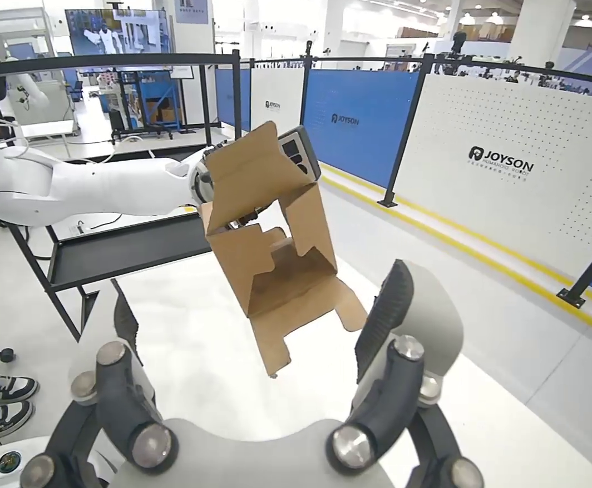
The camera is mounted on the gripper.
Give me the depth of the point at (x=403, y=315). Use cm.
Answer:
8.4 cm
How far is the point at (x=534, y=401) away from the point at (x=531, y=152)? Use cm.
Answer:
125.5 cm
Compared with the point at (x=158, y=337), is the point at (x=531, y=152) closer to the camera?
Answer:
no
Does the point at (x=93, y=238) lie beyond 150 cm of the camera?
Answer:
no
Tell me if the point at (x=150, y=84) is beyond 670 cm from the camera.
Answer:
no
